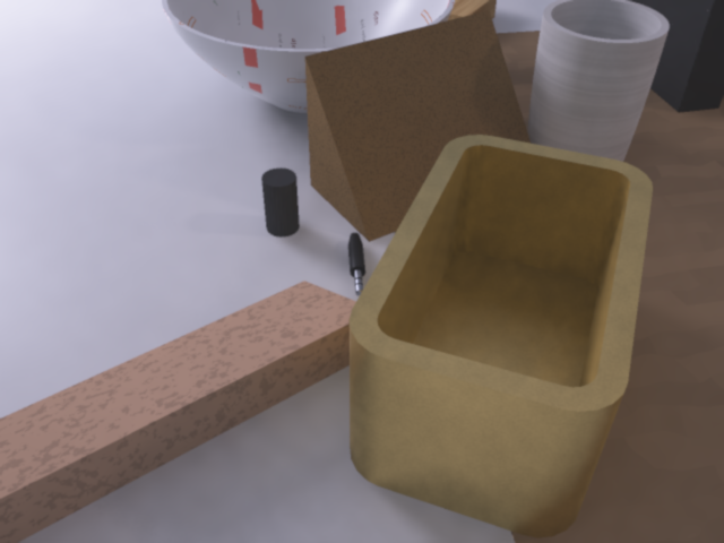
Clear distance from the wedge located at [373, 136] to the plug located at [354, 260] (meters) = 0.003 m
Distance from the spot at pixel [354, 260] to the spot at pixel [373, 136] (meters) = 0.064 m
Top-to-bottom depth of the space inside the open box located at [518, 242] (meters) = 0.054 m
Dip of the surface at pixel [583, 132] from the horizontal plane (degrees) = 87 deg
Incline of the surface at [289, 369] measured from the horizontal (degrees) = 90 deg
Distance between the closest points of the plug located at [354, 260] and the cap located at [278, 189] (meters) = 0.026 m
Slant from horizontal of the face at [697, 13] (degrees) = 90 deg
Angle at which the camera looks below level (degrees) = 40 deg
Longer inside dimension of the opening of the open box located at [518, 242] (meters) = 0.113 m
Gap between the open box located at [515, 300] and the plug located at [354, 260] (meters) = 0.022 m
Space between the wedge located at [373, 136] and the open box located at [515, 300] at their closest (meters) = 0.028 m
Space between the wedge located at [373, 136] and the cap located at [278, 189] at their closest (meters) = 0.020 m
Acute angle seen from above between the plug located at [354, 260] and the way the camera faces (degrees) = 4 deg
